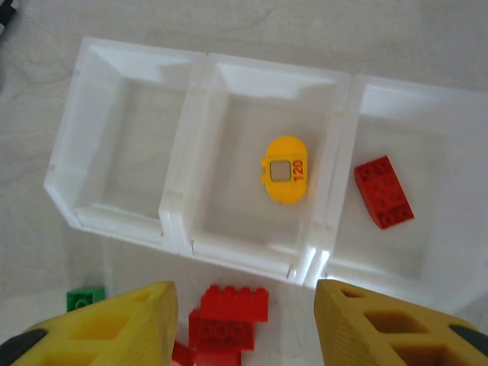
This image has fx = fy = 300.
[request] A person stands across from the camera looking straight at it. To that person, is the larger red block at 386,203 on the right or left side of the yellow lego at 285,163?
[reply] Left
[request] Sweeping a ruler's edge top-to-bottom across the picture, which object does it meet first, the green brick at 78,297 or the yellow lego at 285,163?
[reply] The yellow lego
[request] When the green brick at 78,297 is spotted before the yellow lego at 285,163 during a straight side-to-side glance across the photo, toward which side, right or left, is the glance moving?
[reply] Right
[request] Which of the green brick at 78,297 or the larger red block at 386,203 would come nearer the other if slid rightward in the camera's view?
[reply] The green brick
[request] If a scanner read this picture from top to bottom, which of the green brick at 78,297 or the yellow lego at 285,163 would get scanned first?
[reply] The yellow lego
